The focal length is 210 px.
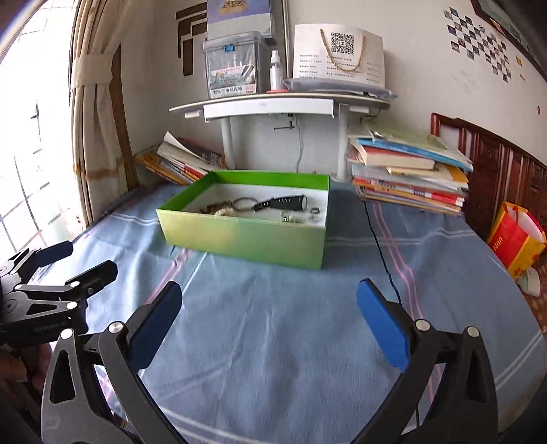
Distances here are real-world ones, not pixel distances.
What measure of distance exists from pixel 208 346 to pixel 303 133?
2.017ft

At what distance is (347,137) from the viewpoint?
52.6 cm

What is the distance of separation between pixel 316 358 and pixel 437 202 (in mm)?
449

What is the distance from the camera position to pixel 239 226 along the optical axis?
0.936ft

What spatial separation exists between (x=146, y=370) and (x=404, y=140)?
1.863 ft

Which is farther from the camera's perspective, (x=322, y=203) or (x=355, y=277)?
(x=322, y=203)

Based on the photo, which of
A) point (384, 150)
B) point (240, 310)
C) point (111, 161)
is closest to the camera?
point (240, 310)

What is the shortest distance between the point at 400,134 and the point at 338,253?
318 mm

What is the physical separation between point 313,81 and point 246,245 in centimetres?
34.1

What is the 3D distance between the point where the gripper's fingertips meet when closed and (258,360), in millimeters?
119

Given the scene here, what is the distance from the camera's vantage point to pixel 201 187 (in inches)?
17.64

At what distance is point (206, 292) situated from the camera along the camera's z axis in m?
0.265

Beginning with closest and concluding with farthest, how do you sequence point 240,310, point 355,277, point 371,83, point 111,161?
1. point 240,310
2. point 355,277
3. point 371,83
4. point 111,161

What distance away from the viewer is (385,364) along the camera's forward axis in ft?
0.517

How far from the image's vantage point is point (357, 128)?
1.433ft

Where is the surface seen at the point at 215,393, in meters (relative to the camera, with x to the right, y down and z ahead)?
(-0.053, 0.166, 0.147)

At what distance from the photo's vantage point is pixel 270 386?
0.511 ft

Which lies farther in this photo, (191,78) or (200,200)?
(191,78)

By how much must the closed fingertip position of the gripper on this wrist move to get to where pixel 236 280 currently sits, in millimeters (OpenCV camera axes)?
(-49, 45, 153)

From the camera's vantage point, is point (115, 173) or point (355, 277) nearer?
point (355, 277)

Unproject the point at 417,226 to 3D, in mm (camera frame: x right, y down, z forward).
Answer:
(303, 9, 359)

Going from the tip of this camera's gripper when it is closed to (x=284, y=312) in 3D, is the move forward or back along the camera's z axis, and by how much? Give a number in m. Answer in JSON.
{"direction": "forward", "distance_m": 0.106}

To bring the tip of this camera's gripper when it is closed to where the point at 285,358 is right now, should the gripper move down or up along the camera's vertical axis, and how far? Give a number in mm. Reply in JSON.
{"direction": "down", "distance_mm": 104}

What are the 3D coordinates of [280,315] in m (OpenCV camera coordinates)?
(0.011, 0.110, 0.232)

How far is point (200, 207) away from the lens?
17.22 inches

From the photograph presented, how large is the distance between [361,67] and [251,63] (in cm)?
27.2

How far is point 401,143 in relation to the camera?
0.344 m
